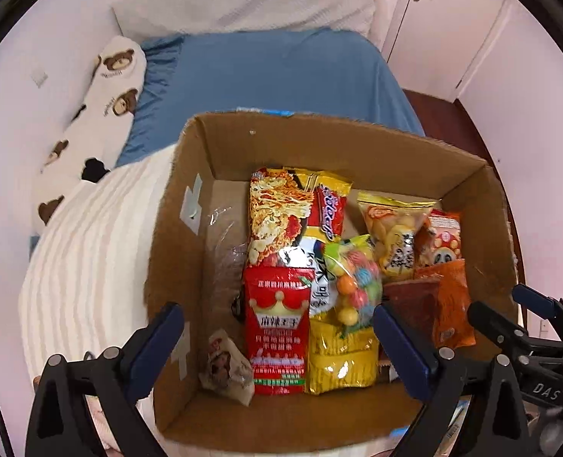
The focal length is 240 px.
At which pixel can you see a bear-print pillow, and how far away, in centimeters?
[97, 121], 65.6 centimeters

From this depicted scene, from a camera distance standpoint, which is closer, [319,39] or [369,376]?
[369,376]

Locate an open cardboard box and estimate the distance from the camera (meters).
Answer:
[184,251], 0.185 meters

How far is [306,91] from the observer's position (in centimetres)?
80.1

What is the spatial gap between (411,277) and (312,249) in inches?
4.44

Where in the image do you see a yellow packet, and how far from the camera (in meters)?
[342, 357], 0.190 meters

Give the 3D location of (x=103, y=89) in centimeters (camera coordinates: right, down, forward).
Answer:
(-78.3, -62.5, 68.0)

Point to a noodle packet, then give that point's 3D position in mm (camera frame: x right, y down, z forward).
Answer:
(276,213), at (-5, -14, 216)

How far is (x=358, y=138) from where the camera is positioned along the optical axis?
0.648 feet

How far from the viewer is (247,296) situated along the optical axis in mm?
194

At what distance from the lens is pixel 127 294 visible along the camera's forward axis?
0.211 m

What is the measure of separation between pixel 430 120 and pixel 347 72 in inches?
41.55

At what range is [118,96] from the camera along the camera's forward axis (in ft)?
2.334

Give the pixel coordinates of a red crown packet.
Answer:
(278, 331)

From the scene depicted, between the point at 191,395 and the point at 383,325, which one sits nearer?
the point at 383,325

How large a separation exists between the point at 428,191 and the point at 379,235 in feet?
0.400

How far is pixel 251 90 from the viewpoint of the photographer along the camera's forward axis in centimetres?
80.3

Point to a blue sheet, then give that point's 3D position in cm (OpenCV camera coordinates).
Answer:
(276, 72), at (-1.9, -66.1, 83.8)

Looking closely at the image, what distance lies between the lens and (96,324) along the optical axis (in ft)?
0.646

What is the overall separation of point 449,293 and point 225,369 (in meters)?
0.239

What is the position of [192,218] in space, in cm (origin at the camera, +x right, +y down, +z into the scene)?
(-8.0, -1.0, 20.1)

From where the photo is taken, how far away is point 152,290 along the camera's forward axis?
0.429 ft

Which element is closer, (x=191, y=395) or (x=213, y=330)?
(x=191, y=395)
